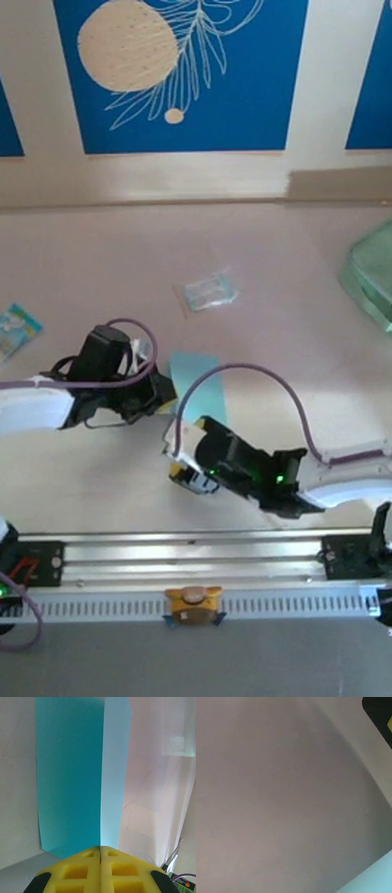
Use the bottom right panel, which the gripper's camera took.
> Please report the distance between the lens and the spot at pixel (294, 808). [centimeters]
About 14.5 cm
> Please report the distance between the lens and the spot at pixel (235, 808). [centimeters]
About 13.9 cm
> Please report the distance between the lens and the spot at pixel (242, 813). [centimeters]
About 13.9 cm
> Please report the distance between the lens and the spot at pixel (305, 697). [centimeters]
About 17.8 cm
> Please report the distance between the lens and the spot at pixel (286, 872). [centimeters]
About 13.1 cm
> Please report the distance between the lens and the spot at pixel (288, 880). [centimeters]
About 13.0 cm
